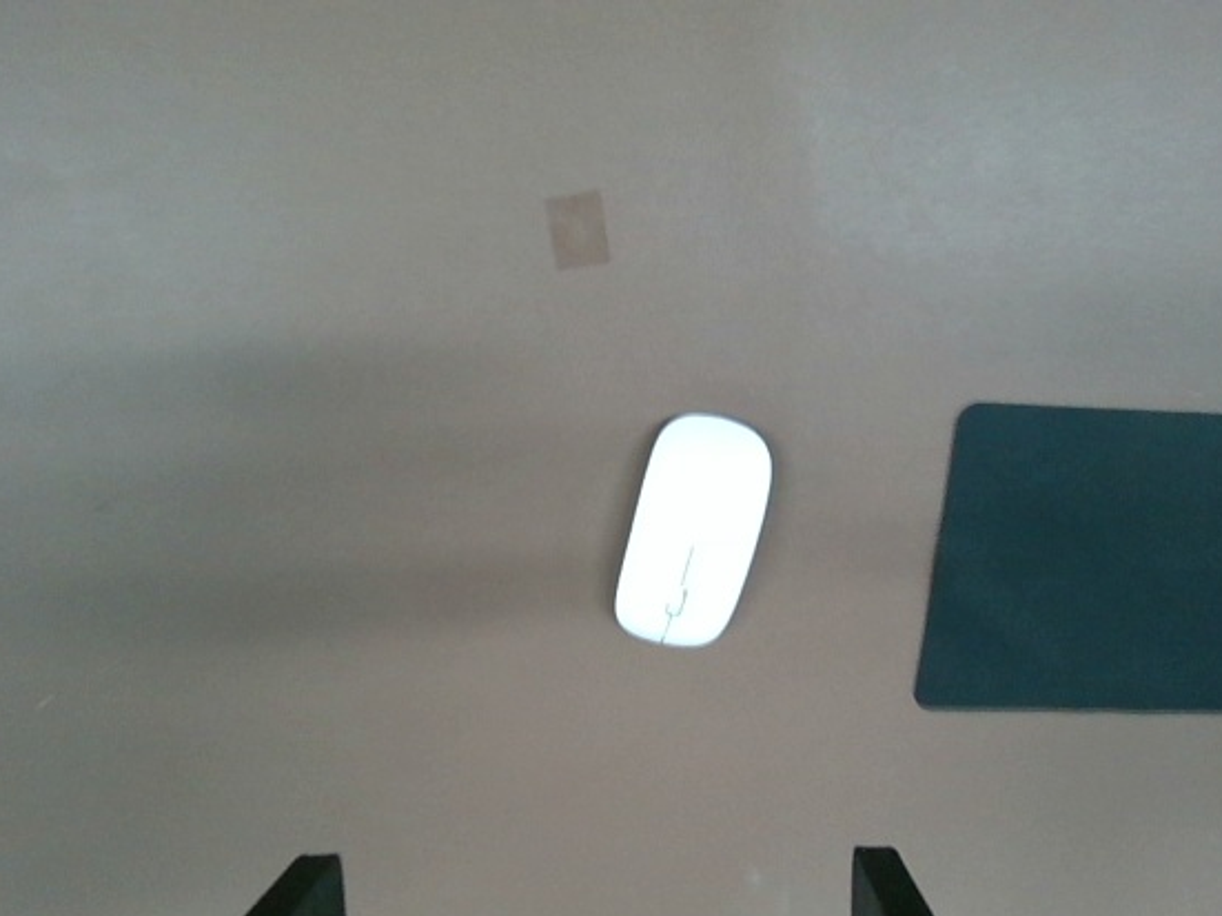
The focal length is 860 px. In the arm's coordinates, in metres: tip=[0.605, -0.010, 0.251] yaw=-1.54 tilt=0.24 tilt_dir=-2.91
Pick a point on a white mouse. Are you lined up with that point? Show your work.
White mouse: pixel (697, 526)
Spot straight below the gripper: (606, 499)
Error right in the picture ≈ 0.042 m
Error up in the picture ≈ -0.010 m
Picture right, in the arm's axes = (cos(yaw), sin(yaw)) = (cos(-1.54), sin(-1.54)) = (0.031, -1.000)
Picture up, in the arm's axes = (-sin(yaw), cos(yaw)) = (1.000, 0.031)
Move = error right · picture right + error up · picture up = 0.042 · (0.031, -1.000) + (-0.010) · (1.000, 0.031) = (-0.009, -0.042) m
New position = tip + move = (0.605, -0.010) + (-0.009, -0.042) = (0.596, -0.052) m
Distance to move = √((-0.009)² + (-0.042)²) = 0.043 m
Lined up (within 0.02 m)? 0.043 ≥ 0.02, so no
